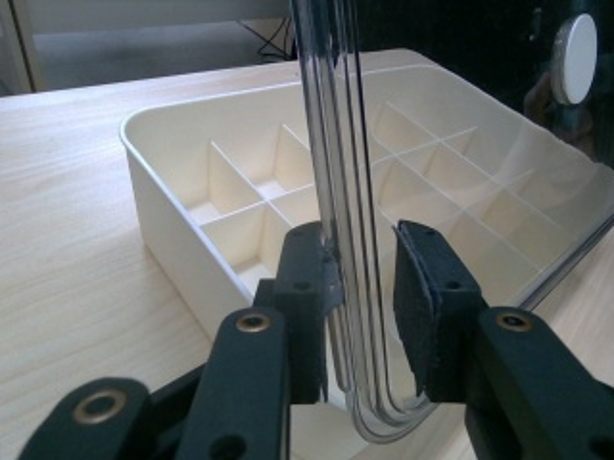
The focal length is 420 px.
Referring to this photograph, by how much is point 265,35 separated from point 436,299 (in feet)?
7.613

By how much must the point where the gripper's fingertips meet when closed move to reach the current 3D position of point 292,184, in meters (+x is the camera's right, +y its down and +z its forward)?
(-0.024, -0.041, 0.194)

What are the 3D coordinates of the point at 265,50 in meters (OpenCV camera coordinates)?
(-0.202, -0.882, 2.052)

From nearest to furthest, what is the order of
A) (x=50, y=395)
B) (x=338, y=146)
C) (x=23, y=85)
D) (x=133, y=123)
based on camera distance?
(x=338, y=146), (x=50, y=395), (x=133, y=123), (x=23, y=85)

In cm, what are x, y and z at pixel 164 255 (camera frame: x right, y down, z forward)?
(-7.8, 1.4, 23.1)

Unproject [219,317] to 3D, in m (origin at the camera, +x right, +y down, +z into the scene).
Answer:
(-0.040, 0.040, 0.194)

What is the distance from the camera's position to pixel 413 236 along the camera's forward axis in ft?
0.330

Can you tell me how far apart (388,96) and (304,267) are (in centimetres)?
6.0

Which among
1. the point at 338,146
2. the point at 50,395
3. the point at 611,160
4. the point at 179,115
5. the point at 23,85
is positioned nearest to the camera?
the point at 338,146

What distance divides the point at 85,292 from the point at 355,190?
0.649 ft

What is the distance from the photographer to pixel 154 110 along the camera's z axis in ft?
0.744

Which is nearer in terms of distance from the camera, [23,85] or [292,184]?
[292,184]

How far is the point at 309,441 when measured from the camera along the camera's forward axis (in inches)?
6.69

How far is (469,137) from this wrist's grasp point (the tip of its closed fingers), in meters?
0.090

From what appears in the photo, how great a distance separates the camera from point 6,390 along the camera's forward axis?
18.7 cm

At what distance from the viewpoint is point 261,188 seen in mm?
314

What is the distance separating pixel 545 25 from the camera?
190mm

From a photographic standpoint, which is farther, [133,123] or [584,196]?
[584,196]

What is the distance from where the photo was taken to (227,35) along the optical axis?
81.18 inches

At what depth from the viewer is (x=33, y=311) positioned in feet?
0.704

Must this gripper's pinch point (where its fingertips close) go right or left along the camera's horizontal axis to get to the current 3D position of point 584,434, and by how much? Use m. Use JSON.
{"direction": "right", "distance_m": 0.019}

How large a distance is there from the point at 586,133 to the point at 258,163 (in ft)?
0.689

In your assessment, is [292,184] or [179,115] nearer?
[179,115]

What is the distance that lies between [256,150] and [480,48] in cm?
17.0

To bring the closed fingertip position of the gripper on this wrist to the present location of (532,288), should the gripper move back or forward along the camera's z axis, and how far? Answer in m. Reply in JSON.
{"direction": "forward", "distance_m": 0.086}

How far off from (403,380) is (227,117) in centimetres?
20.2

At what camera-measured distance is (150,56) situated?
1.740 meters
